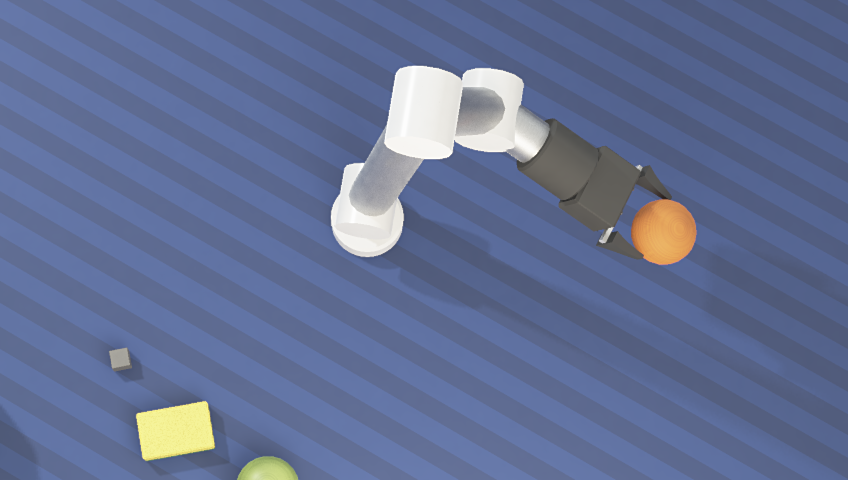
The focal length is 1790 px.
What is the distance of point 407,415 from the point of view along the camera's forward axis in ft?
7.541

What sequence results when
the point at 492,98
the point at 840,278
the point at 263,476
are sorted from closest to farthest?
1. the point at 492,98
2. the point at 263,476
3. the point at 840,278

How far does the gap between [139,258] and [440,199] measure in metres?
0.403

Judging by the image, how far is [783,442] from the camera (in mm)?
2308

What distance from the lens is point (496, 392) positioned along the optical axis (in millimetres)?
2310

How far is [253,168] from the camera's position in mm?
2372

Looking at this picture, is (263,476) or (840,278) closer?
(263,476)

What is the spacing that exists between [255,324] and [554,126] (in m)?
0.499

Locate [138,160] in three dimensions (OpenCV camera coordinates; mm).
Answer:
(-378, -105, 2369)

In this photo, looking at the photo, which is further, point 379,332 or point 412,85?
point 379,332

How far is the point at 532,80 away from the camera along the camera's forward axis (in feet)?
7.929

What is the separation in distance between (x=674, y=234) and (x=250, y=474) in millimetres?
596

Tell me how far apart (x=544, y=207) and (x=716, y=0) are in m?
0.383

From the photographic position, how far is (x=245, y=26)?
7.941 ft

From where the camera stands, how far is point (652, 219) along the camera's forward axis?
2136 mm

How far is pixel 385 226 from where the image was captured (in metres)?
2.229

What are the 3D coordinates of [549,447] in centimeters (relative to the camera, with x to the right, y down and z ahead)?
(16.1, 26.6, 229.5)
